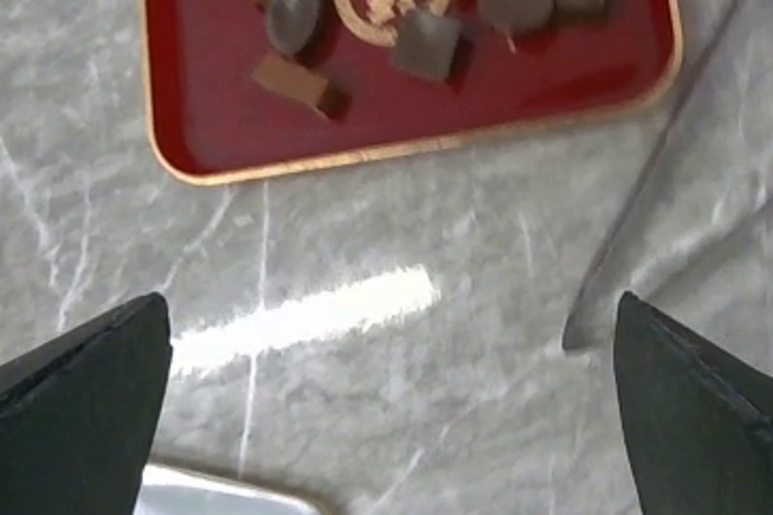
How far away along the pointing direction is the tray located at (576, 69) from the gripper fingertips? No need to be exact. Spell it out.
Answer:
Twenty centimetres.
Which side would I find the tray on relative to my fingers, left or right?
Answer:
Right.
